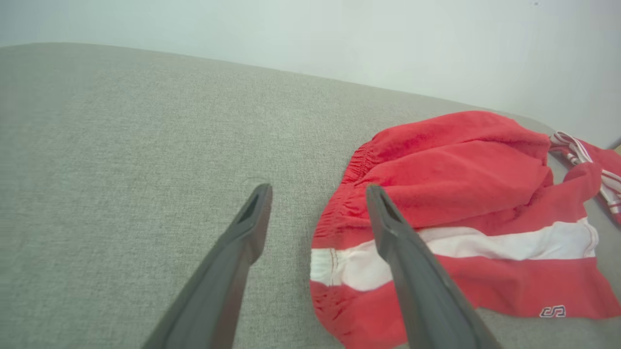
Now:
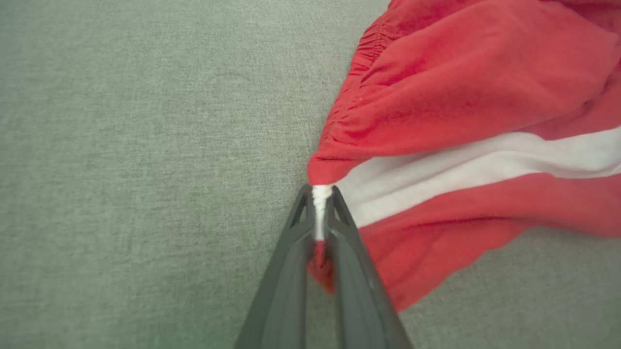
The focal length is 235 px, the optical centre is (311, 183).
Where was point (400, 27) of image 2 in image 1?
[379, 156]
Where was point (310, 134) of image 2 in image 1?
[309, 227]
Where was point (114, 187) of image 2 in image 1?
[173, 260]
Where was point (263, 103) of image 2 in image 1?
[278, 201]
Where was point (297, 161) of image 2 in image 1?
[298, 248]
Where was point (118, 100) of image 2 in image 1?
[179, 193]
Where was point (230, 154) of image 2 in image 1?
hidden
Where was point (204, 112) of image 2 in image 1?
[238, 207]
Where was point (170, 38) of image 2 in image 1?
[216, 145]
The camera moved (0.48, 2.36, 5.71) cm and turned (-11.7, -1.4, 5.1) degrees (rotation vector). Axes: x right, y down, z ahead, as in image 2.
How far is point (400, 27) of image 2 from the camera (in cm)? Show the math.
Same point in image 1: (379, 156)
Lens distortion: small
Corrected for the turn = (379, 156) rotated by (11.7, 1.4, -5.1) degrees = (384, 98)
Shift in y = 98 - 27 = 71 px
Pixels from centre = 98 - 183 = -85 px
Depth = (focal length * move down - pixels from centre * move ahead) / shift = (235 * 2.36 - (-85) * 5.71) / 71 = (554.6 - (-485.35)) / 71 = 1039.95 / 71 = 14.6 cm
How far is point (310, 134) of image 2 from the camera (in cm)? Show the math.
Same point in image 1: (309, 227)
Lens distortion: small
Corrected for the turn = (309, 227) rotated by (11.7, 1.4, -5.1) degrees = (316, 178)
Shift in y = 178 - 134 = 44 px
Pixels from centre = 178 - 183 = -5 px
Depth = (focal length * move down - pixels from centre * move ahead) / shift = (235 * 2.36 - (-5) * 5.71) / 44 = (554.6 - (-28.55)) / 44 = 583.15 / 44 = 13.3 cm
